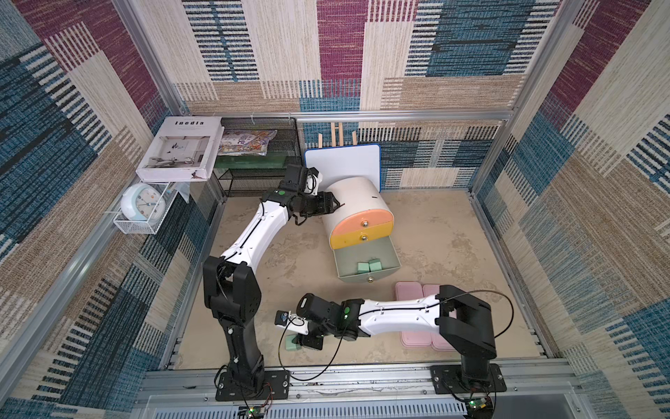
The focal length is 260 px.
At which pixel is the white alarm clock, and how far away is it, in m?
(140, 201), 0.658 m
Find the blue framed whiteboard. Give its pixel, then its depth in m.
(363, 161), 1.069 m
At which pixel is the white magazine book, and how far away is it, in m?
(183, 148), 0.764 m
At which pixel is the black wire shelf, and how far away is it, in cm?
(255, 155), 83.0 cm
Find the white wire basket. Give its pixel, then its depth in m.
(144, 206), 0.666 m
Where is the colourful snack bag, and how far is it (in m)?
(249, 142), 0.854 m
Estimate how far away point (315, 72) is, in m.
0.852
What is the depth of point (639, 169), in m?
0.577
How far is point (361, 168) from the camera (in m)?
1.075
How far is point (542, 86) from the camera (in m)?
0.851
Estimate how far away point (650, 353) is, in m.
0.572
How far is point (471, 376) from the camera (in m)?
0.629
